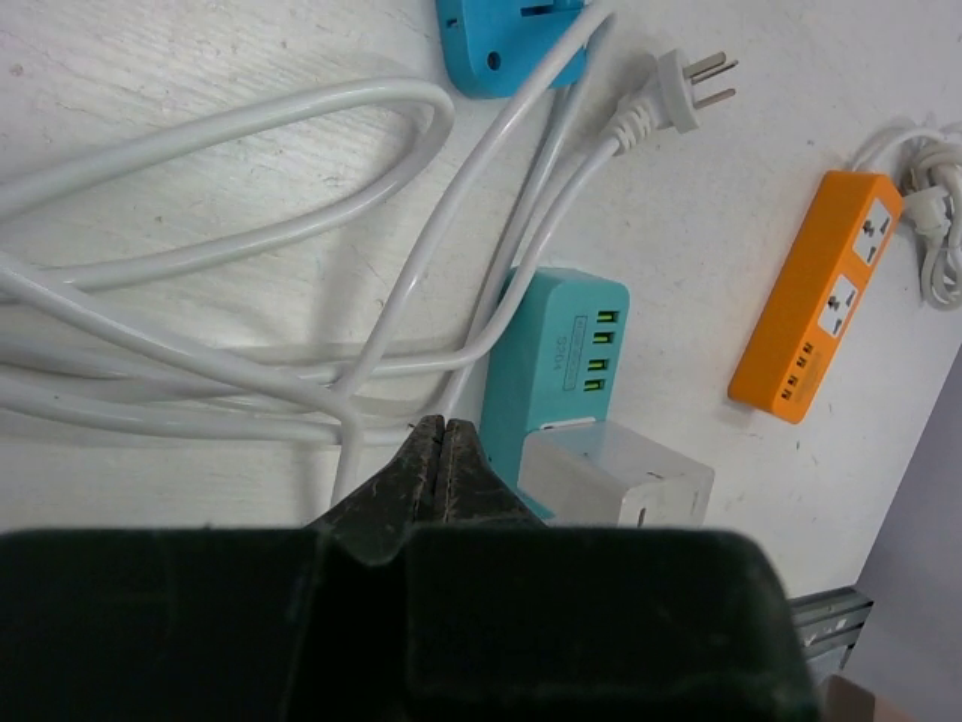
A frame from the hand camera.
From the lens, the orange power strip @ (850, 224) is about thirty-five centimetres away.
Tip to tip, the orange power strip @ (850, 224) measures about fifteen centimetres.
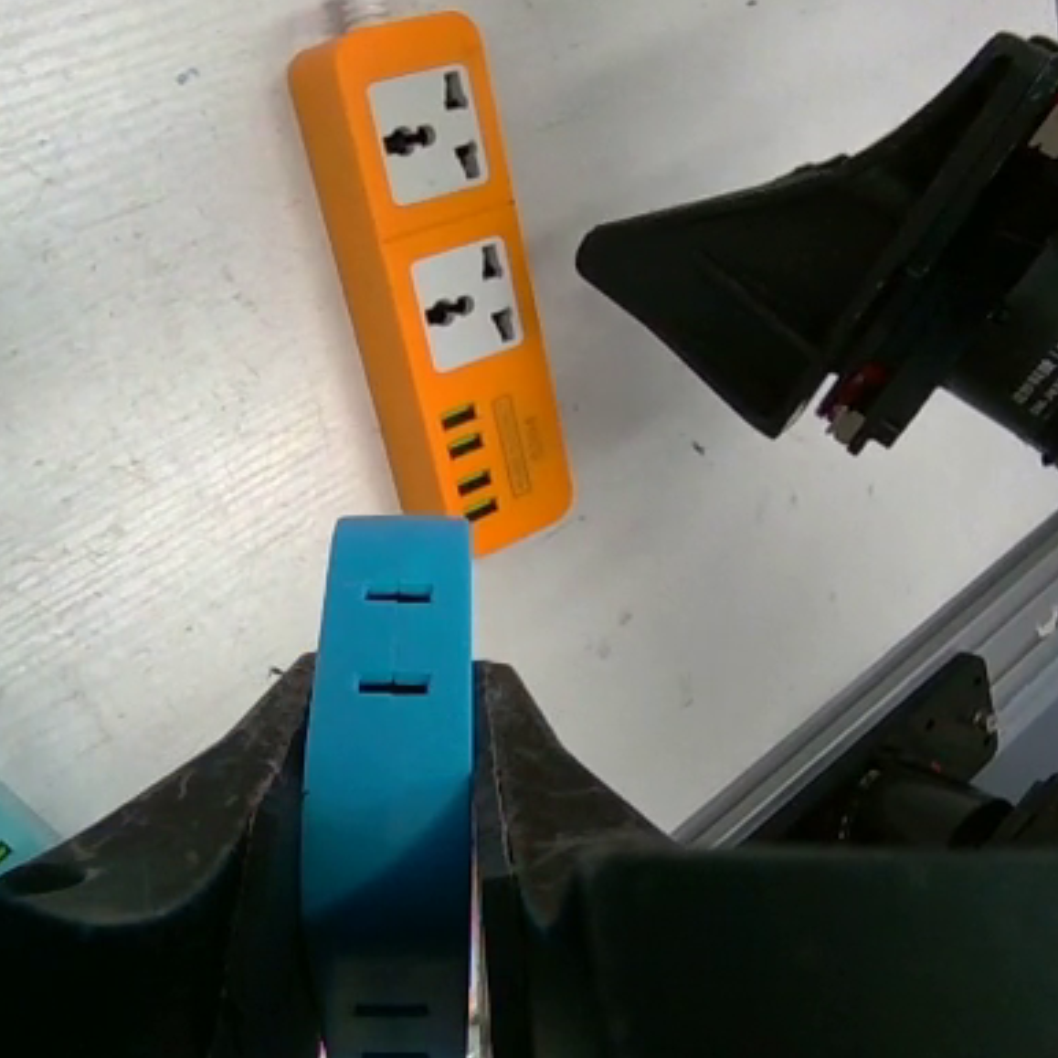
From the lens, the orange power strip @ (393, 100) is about thirty centimetres away.
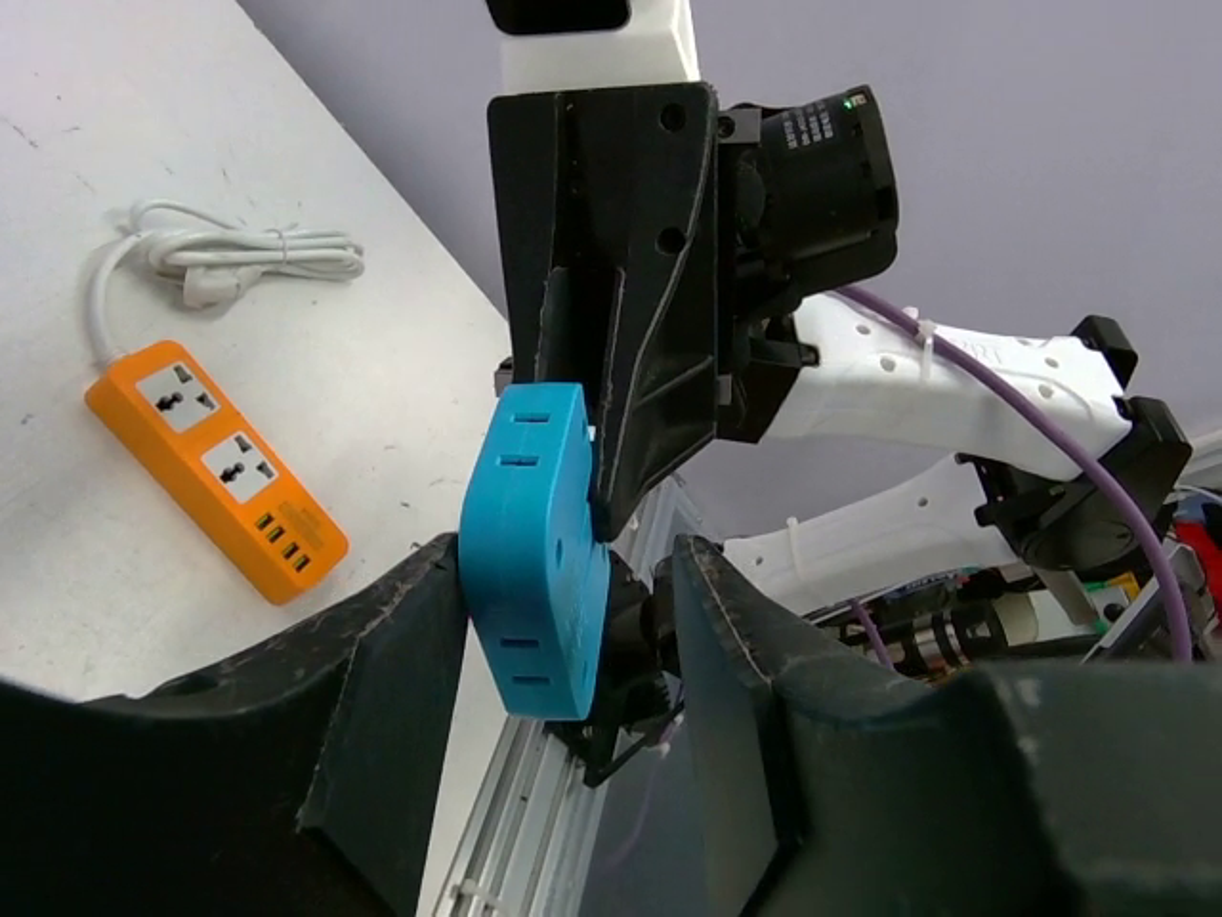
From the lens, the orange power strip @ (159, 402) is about forty centimetres away.
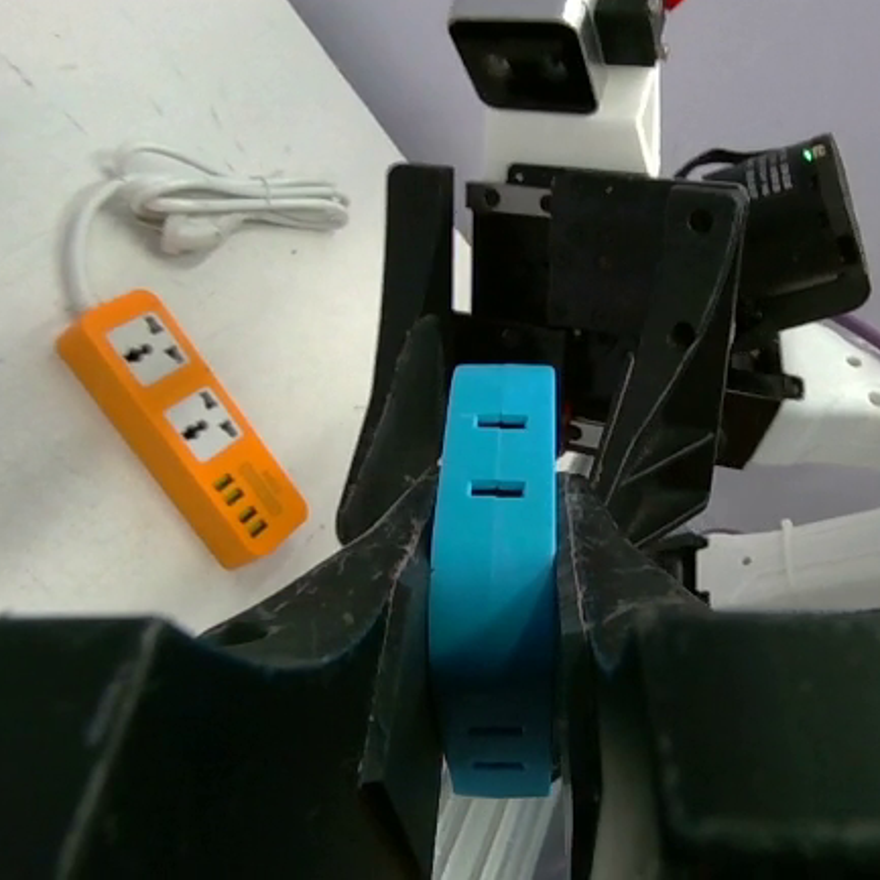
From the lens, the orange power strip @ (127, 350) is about forty-one centimetres away.
